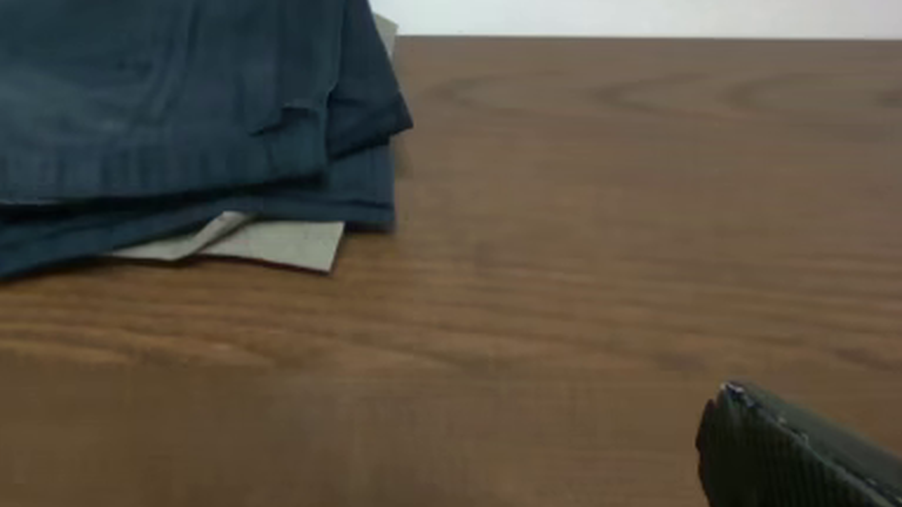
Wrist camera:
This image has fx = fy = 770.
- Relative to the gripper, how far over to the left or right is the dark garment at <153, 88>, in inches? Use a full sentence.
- Seen from the wrist camera, the dark garment at <153, 88> is offset from the fingertips by 3.8 in left.
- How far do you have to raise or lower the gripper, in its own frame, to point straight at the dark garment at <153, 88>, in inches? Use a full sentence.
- The up/down offset of the dark garment at <153, 88> from the tool axis, in the end effector's frame, is 2.7 in down.
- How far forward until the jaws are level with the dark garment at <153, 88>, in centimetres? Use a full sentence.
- The remaining forward travel before the fingers are even with the dark garment at <153, 88> is 29.4 cm.
